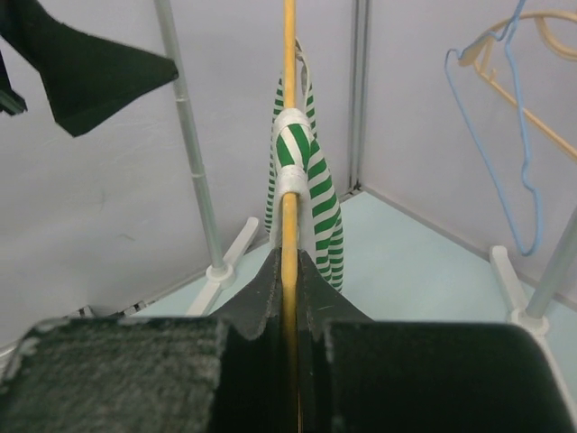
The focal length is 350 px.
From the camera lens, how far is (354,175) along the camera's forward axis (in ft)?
3.27

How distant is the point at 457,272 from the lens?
0.72 meters

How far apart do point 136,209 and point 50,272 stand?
18.6cm

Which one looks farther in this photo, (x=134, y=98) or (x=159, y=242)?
(x=159, y=242)

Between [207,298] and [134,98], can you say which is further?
[207,298]

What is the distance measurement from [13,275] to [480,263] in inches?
34.57

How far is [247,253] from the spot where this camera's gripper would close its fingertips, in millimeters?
662

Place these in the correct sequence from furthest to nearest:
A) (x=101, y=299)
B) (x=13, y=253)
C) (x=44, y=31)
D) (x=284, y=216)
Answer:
1. (x=101, y=299)
2. (x=13, y=253)
3. (x=44, y=31)
4. (x=284, y=216)

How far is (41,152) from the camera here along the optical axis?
0.54 meters

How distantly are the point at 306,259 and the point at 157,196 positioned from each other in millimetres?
621

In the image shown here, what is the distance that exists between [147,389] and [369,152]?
0.95 m

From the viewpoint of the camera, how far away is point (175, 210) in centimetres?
72.7

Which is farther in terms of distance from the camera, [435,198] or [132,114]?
[435,198]

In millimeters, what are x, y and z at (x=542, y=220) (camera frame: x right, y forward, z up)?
(458, 639, -4)

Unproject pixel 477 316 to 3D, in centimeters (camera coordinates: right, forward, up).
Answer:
(33.4, 63.1, -17.6)

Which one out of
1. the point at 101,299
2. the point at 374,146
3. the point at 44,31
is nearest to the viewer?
the point at 44,31

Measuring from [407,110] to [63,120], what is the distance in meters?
0.72

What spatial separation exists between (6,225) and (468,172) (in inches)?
33.13

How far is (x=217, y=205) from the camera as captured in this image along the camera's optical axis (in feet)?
2.58

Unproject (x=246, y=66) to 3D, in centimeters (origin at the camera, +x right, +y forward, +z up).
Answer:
(-8.8, 67.3, 29.2)

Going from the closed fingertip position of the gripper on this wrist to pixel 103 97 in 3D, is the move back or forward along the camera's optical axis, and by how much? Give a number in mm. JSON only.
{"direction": "forward", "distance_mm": 57}

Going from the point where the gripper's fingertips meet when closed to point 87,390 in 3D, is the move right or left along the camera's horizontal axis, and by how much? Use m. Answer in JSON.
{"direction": "left", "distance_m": 0.017}

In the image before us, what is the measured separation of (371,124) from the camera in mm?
884

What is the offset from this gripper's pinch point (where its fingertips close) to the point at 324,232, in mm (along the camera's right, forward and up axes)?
(18, 42, 9)

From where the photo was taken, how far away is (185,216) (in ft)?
2.45

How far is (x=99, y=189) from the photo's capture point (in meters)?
0.62

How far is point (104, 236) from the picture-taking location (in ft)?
2.17
